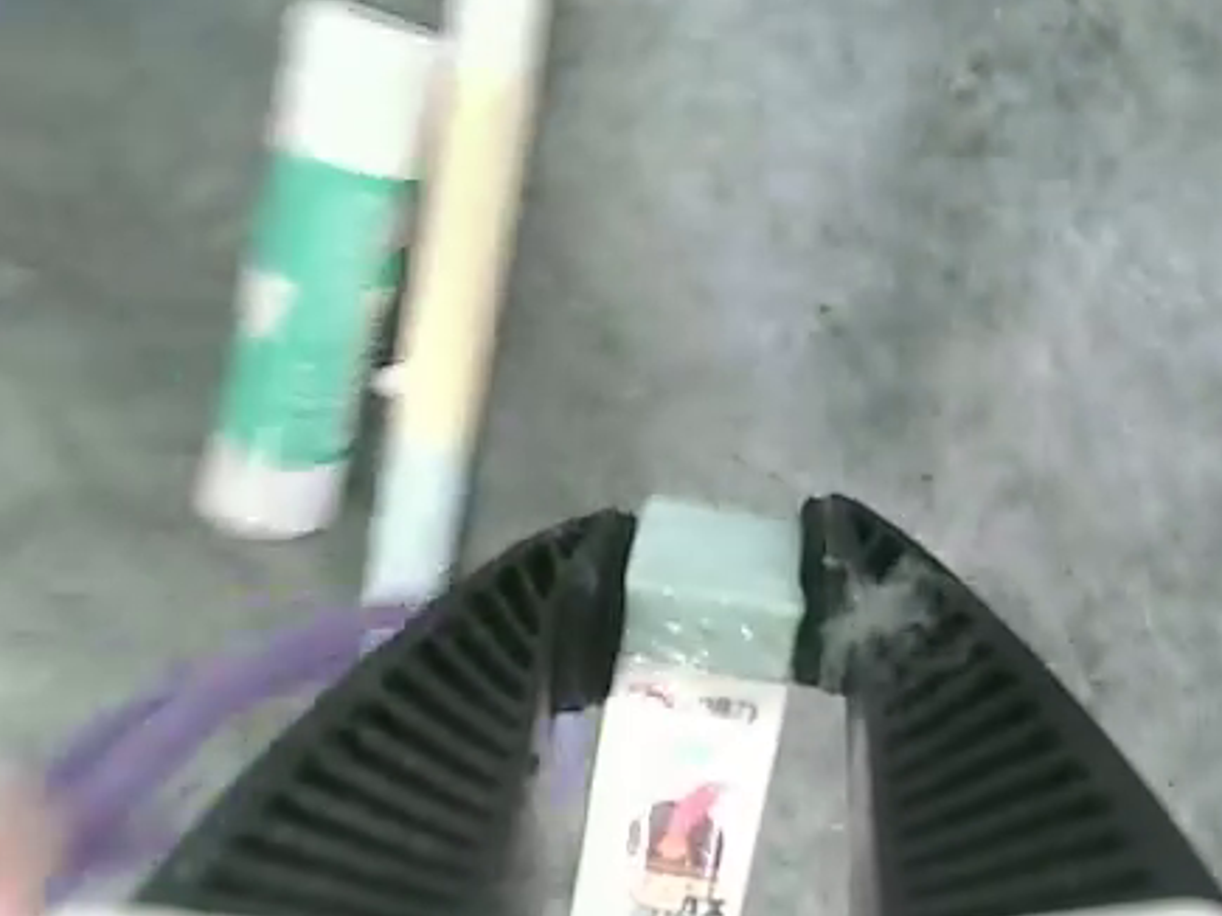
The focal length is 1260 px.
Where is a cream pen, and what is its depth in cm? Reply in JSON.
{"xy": [462, 254], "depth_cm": 18.9}
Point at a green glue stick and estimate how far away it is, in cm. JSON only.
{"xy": [310, 296], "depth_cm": 18.4}
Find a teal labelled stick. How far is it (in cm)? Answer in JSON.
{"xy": [695, 743], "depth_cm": 12.4}
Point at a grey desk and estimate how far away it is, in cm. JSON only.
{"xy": [1214, 85], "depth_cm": 17.8}
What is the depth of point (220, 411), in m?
0.21
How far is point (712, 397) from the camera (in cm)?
19.8
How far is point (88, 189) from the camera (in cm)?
20.2
